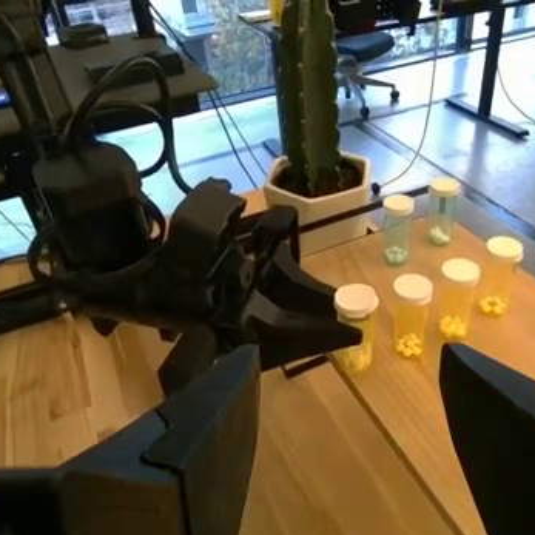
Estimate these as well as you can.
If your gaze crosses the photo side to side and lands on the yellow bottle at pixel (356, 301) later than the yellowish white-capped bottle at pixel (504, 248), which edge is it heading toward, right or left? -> Left.
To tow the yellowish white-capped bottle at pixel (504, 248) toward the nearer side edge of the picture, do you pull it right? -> Yes.
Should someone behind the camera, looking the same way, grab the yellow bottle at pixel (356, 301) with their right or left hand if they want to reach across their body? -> Left.
